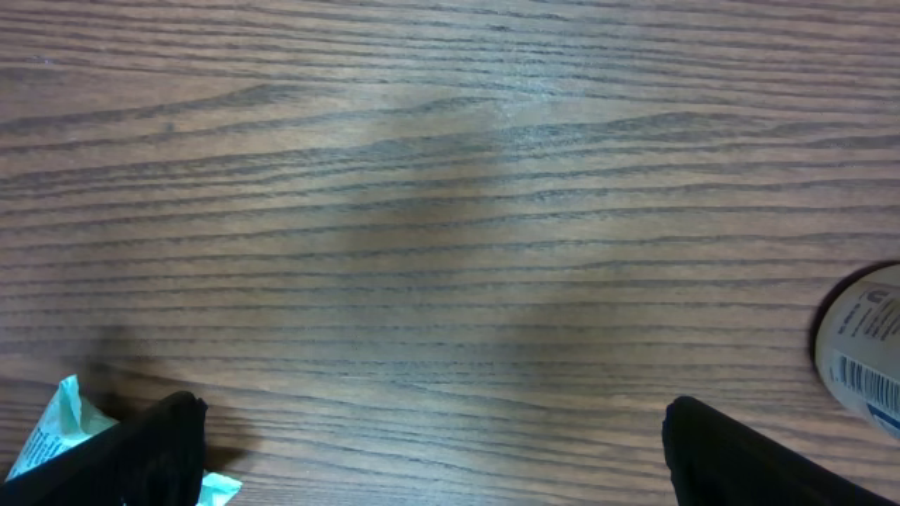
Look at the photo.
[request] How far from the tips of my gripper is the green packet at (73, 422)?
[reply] Approx. 16.6 centimetres.
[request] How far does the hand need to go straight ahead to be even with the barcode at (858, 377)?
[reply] Approx. 5.8 centimetres.
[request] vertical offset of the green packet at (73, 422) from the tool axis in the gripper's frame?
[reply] Down 6.1 centimetres.
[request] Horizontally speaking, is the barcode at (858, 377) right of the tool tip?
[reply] Yes.
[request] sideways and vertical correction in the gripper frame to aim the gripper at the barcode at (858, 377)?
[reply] Right 14.8 centimetres, then down 3.8 centimetres.
